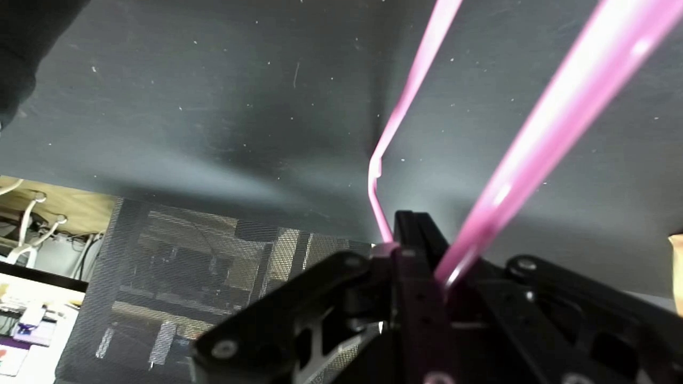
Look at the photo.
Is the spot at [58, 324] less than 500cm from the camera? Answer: Yes.
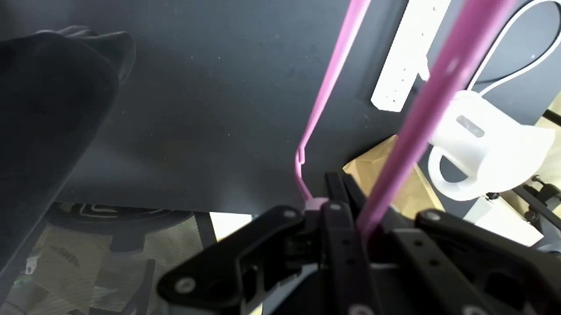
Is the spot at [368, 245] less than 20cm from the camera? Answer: Yes.
